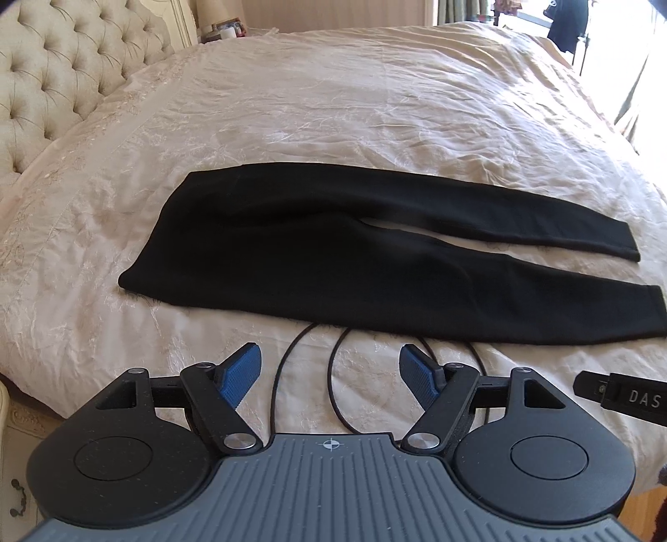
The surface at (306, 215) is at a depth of 433 mm.
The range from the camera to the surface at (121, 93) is 733 mm.
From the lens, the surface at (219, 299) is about 363 mm away.
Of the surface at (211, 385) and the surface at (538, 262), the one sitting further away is the surface at (538, 262).
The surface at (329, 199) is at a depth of 435 mm.
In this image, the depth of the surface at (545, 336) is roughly 307 mm.
